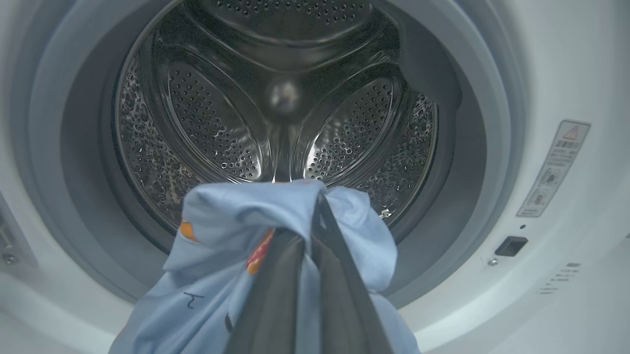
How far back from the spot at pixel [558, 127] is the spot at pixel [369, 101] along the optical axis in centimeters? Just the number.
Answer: 34.8
